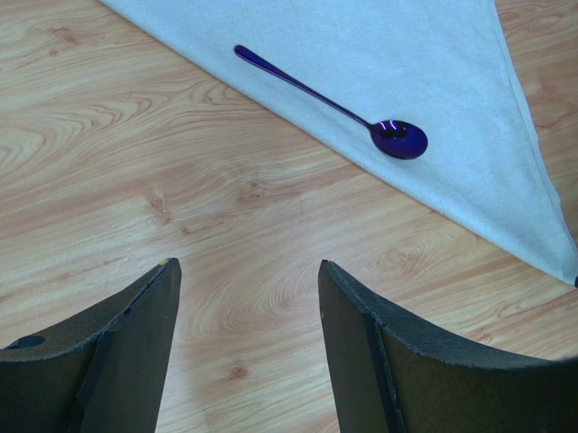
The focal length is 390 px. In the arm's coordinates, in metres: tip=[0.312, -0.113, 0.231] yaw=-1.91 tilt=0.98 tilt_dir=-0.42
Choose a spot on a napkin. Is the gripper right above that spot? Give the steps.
Napkin: pixel (404, 58)
Going straight down, the gripper lands at: (220, 263)
Gap right in the picture ~ 0.187 m
Gap up in the picture ~ 0.215 m
Picture right, in the arm's axes = (cos(yaw), sin(yaw)) = (cos(-1.91), sin(-1.91)) = (-0.333, -0.943)
Picture up, in the arm's axes = (-sin(yaw), cos(yaw)) = (0.943, -0.333)
Move = gap right * picture right + gap up * picture up = 0.187 * (-0.333, -0.943) + 0.215 * (0.943, -0.333) = (0.140, -0.248) m
Target = tip + move = (0.312, -0.113) + (0.140, -0.248) = (0.452, -0.361) m
Distance to move = sqrt(0.140**2 + (-0.248)**2) = 0.285 m
Lined up (within 0.02 m)? 0.285 >= 0.02, so no
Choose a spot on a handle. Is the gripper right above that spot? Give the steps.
Handle: pixel (247, 55)
Going straight down, the gripper lands at: (220, 263)
Gap right in the picture ~ 0.021 m
Gap up in the picture ~ 0.202 m
Picture right, in the arm's axes = (cos(yaw), sin(yaw)) = (cos(-1.91), sin(-1.91)) = (-0.333, -0.943)
Picture up, in the arm's axes = (-sin(yaw), cos(yaw)) = (0.943, -0.333)
Move = gap right * picture right + gap up * picture up = 0.021 * (-0.333, -0.943) + 0.202 * (0.943, -0.333) = (0.183, -0.087) m
Target = tip + move = (0.312, -0.113) + (0.183, -0.087) = (0.495, -0.200) m
Distance to move = sqrt(0.183**2 + (-0.087)**2) = 0.203 m
Lined up (within 0.02 m)? 0.203 >= 0.02, so no
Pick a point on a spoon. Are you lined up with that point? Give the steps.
Spoon: pixel (399, 139)
Going straight down, the gripper lands at: (220, 263)
Gap right in the picture ~ 0.173 m
Gap up in the picture ~ 0.125 m
Picture right, in the arm's axes = (cos(yaw), sin(yaw)) = (cos(-1.91), sin(-1.91)) = (-0.333, -0.943)
Picture up, in the arm's axes = (-sin(yaw), cos(yaw)) = (0.943, -0.333)
Move = gap right * picture right + gap up * picture up = 0.173 * (-0.333, -0.943) + 0.125 * (0.943, -0.333) = (0.060, -0.205) m
Target = tip + move = (0.312, -0.113) + (0.060, -0.205) = (0.372, -0.318) m
Distance to move = sqrt(0.060**2 + (-0.205)**2) = 0.214 m
Lined up (within 0.02 m)? 0.214 >= 0.02, so no
